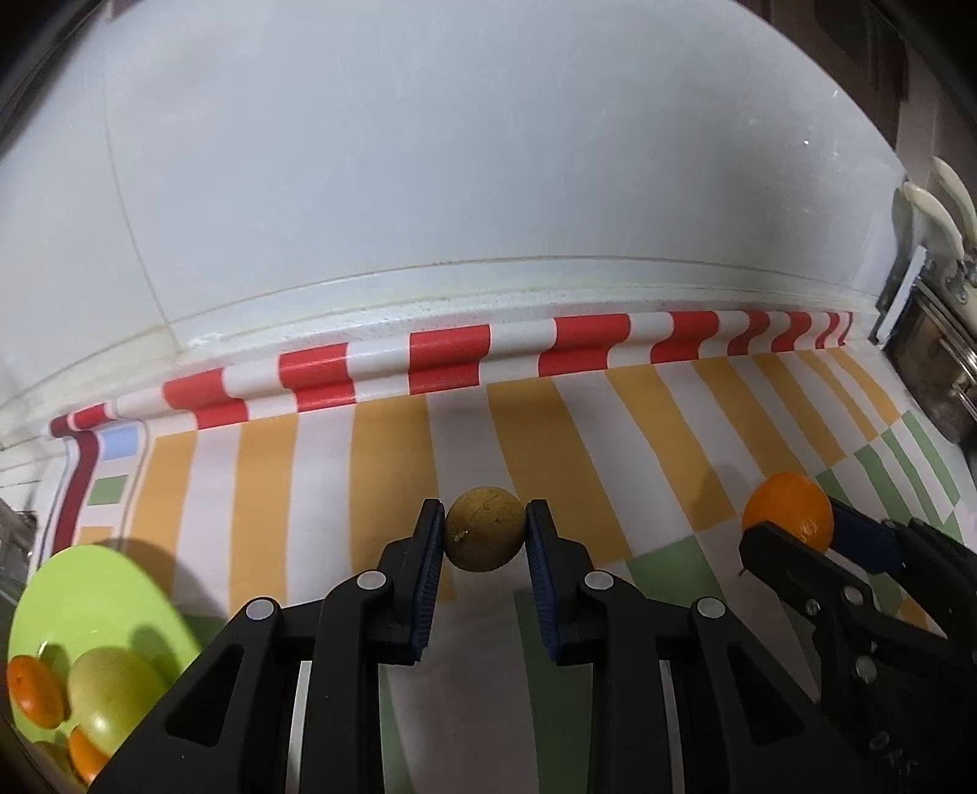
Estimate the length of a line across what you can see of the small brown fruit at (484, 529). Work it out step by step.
Physical size ≈ 2.8 cm
Edge pixels: (484, 485), (484, 572)
Size in pixels = 572 − 485 = 87 px
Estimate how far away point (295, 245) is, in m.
0.144
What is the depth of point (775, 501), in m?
0.097
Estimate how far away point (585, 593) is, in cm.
7.4
